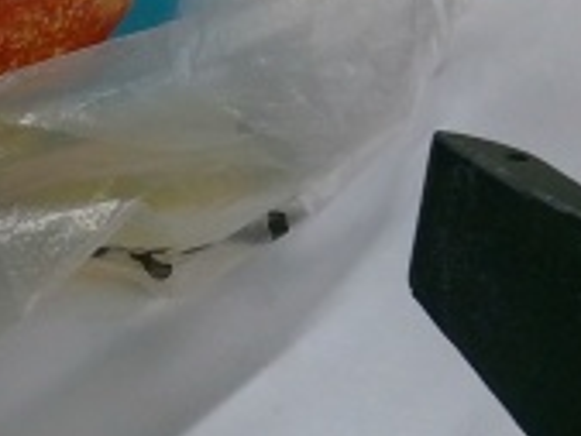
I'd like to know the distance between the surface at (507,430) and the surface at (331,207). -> 75 mm or so.
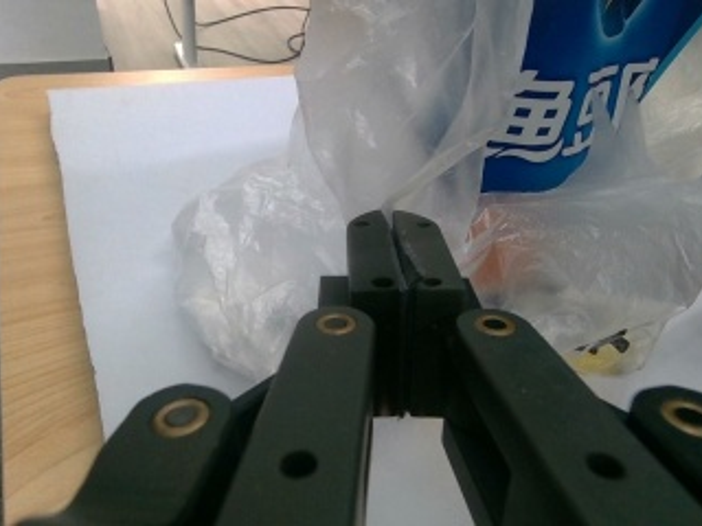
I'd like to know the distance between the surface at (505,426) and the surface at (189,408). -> 41 mm or so.
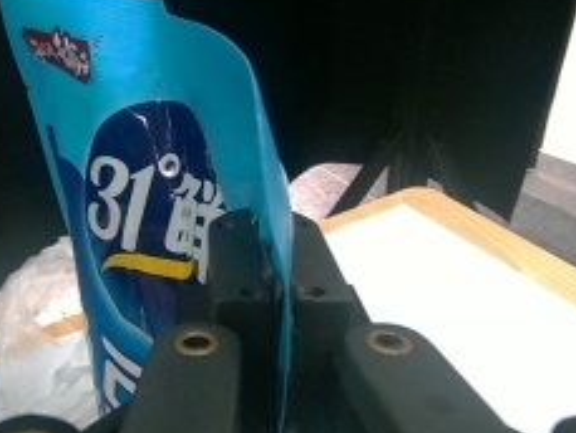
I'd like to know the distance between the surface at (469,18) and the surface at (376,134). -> 377 mm or so.
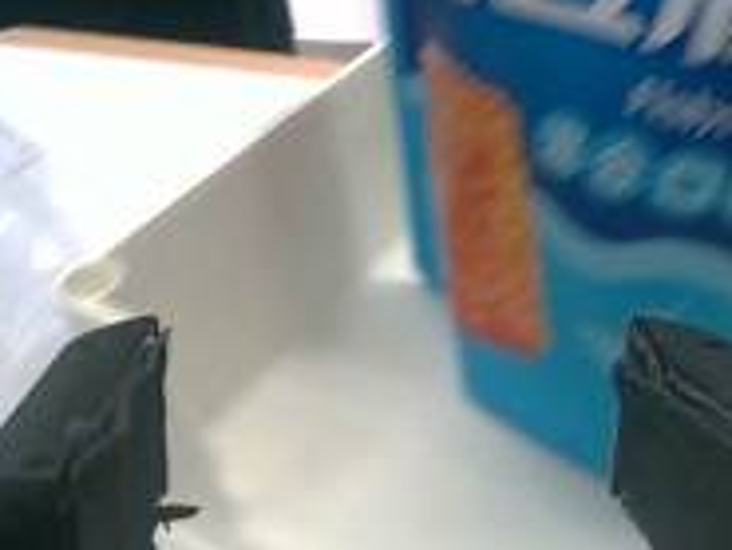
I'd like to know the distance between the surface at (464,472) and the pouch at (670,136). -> 120 mm or so.
